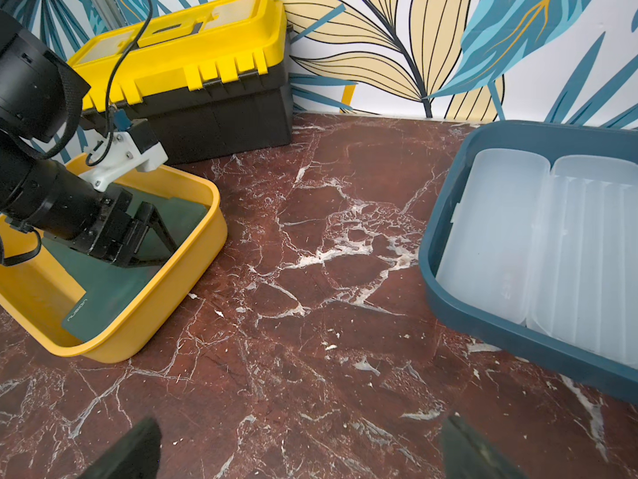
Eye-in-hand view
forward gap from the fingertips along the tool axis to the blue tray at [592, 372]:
9.3 centimetres.
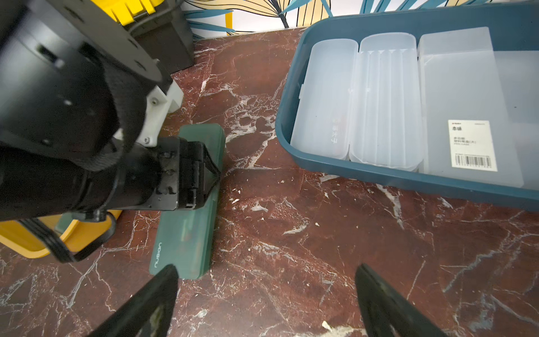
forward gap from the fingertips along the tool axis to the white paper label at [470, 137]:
12.7 centimetres.
